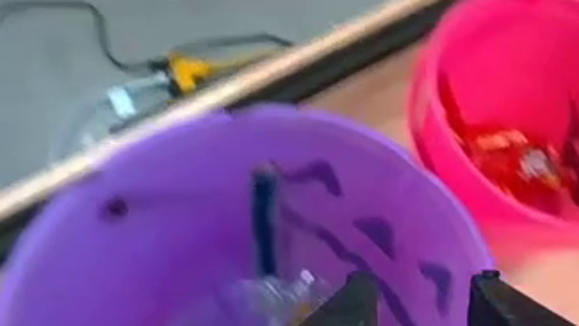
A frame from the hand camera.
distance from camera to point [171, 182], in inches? Approximately 9.9 in.
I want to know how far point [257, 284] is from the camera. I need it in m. Roughly 0.323 m.
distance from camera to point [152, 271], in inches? Its depth is about 11.0 in.
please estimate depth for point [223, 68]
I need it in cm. It's roughly 138.8 cm from the lens.
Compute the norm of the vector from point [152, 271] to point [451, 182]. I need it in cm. 14.7 cm or so.
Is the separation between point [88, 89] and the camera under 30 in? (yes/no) no
